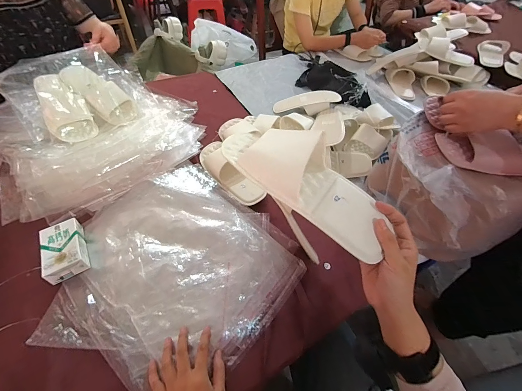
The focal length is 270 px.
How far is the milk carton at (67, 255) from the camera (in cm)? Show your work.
Opposite edges: (64, 220), (64, 280)
Physical size across the line of sight ≈ 12.1 cm
Size in the image = 280 - 220 = 60 px
Distance from the camera = focal length × physical size / size in the image = 270 × 12.1 / 60 = 54.5 cm
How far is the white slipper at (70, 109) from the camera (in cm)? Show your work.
Opposite edges: (49, 74), (79, 142)
Physical size across the line of sight ≈ 18.9 cm
Size in the image = √((79 - 49)² + (142 - 74)²) = 74 px
Distance from the camera = focal length × physical size / size in the image = 270 × 18.9 / 74 = 69.0 cm
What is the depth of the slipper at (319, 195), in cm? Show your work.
Opposite edges: (247, 147), (382, 259)
Physical size across the line of sight ≈ 24.2 cm
Size in the image = √((382 - 247)² + (259 - 147)²) = 175 px
Distance from the camera = focal length × physical size / size in the image = 270 × 24.2 / 175 = 37.3 cm
